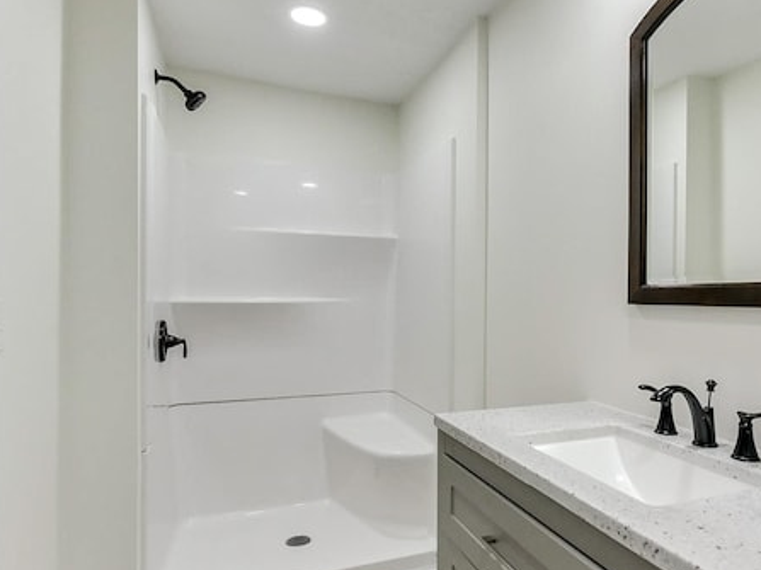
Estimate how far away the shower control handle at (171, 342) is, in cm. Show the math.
Edge pixels: (162, 319), (162, 362)
Physical size ≈ 19.6 cm
Apparent size = 362 - 319 = 43 px
Focal length ≈ 530 px
Distance = focal length * physical size / apparent size = 530 * 19.6 / 43 = 241.6 cm
